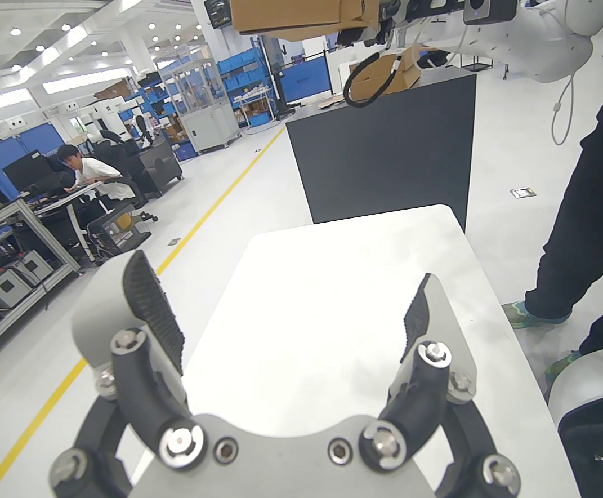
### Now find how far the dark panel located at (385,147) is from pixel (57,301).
Around 10.2 feet.

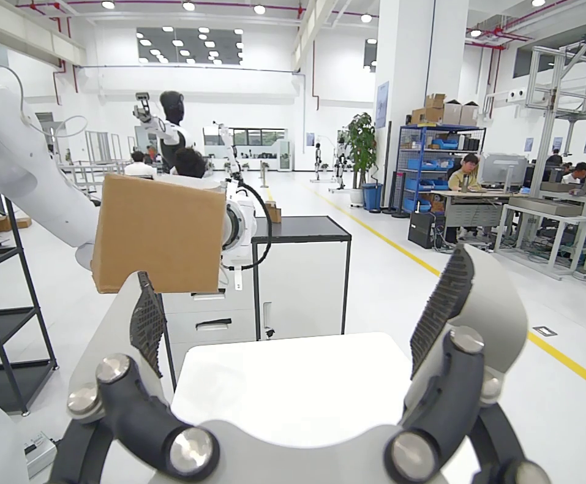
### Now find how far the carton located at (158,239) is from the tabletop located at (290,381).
Around 1.9 feet.

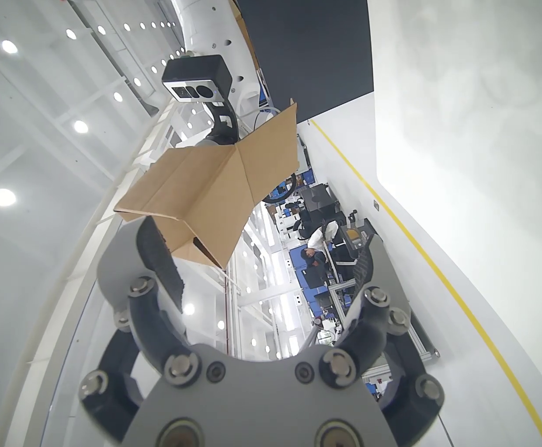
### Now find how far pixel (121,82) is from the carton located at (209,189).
Around 40.3 feet.

